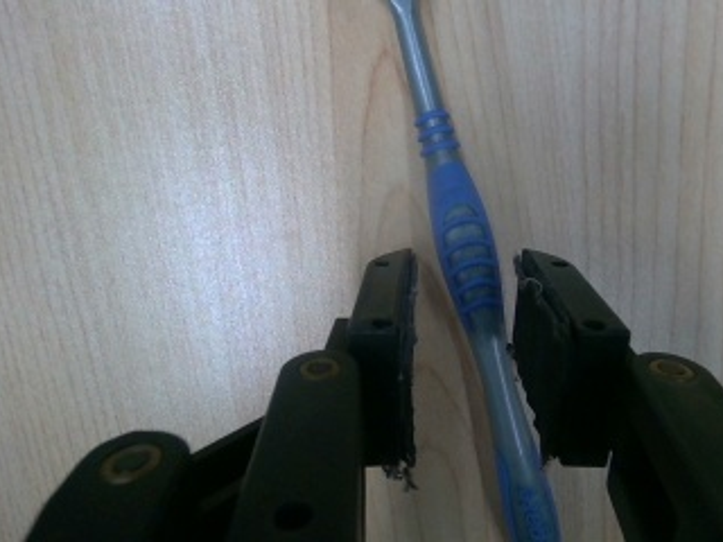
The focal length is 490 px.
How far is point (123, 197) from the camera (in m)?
0.111
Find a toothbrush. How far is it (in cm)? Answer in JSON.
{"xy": [455, 208], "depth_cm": 10.8}
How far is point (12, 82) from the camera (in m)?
0.106
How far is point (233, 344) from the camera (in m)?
0.119
